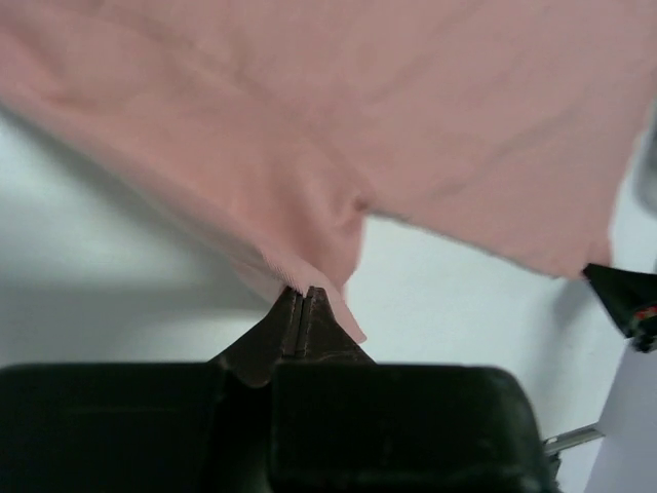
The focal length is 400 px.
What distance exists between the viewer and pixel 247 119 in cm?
20.9

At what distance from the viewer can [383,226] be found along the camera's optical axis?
0.282 meters

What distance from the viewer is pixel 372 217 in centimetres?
27.4

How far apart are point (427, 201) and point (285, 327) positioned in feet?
0.742

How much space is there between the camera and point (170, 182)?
190 millimetres

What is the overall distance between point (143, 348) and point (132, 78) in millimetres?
130

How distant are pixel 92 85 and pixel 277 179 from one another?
3.78 inches

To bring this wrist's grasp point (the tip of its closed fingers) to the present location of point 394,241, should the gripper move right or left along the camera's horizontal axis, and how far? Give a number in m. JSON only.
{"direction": "right", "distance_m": 0.059}

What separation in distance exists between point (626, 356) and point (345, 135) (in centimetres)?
71.9

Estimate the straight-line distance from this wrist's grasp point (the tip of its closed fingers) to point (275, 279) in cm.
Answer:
7.4

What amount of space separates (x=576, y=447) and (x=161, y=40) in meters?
0.792

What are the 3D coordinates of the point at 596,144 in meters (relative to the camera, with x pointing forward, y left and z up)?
(0.439, -0.304, 0.117)

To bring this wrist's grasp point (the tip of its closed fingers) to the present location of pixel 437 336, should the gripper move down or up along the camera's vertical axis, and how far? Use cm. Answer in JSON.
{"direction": "down", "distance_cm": 5.8}

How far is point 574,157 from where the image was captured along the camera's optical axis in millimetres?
416

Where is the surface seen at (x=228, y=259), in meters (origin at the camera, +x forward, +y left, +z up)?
(0.220, 0.050, -0.005)

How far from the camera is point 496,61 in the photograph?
0.308 metres

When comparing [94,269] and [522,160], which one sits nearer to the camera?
[94,269]

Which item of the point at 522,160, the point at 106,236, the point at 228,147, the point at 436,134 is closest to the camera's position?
the point at 106,236

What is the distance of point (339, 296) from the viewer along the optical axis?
26.6cm

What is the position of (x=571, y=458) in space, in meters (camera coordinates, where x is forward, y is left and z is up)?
(0.643, -0.405, -0.336)

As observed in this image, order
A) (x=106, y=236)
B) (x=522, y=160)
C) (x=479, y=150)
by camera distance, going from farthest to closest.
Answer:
1. (x=522, y=160)
2. (x=479, y=150)
3. (x=106, y=236)

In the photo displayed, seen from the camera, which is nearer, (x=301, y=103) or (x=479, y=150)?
(x=301, y=103)

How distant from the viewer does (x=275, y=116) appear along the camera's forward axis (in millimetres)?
217

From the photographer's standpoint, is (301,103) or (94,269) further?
(301,103)

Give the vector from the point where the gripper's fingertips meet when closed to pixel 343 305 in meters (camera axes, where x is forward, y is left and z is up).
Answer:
(0.123, -0.021, -0.020)

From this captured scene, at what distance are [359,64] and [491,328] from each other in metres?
0.290

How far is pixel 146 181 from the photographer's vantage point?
18.5 centimetres
